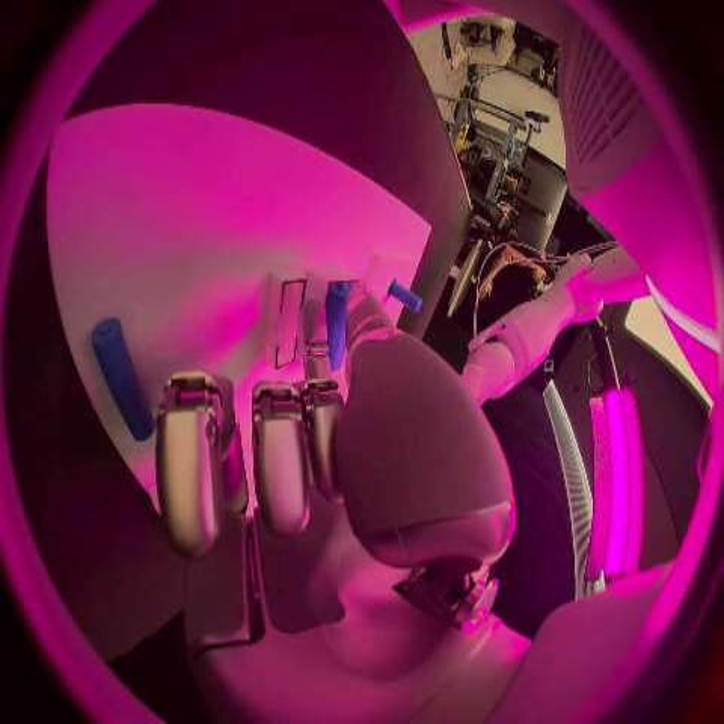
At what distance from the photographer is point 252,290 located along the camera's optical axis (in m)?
0.105

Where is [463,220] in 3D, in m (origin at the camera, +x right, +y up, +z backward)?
(0.297, 0.312, -0.467)

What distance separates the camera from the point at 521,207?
914mm

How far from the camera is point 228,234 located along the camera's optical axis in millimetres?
79

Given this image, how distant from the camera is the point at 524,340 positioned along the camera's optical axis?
12.63 inches

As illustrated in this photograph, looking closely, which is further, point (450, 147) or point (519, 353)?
point (519, 353)

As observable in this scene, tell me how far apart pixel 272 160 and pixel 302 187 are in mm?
24

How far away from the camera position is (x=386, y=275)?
23.6cm

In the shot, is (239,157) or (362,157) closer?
(239,157)

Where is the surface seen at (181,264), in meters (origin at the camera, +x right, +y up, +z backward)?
(-0.078, 0.035, -0.066)

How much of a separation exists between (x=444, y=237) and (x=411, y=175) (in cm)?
25.1

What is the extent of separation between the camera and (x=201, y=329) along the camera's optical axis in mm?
89

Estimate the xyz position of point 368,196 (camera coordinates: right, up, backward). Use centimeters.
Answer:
(1.0, 10.7, -14.5)

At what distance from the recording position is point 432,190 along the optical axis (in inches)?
9.13

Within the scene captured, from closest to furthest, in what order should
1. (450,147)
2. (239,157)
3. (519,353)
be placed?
(239,157)
(450,147)
(519,353)

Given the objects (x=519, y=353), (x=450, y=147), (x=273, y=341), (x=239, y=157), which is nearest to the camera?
(x=239, y=157)

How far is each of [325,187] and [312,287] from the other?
0.058 meters

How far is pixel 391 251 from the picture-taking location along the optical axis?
21.8 cm

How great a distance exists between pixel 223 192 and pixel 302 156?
0.046 metres

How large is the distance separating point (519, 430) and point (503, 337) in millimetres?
1923

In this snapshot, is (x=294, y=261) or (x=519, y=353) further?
(x=519, y=353)

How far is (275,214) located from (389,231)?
137 mm

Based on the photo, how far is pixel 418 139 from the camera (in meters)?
0.153
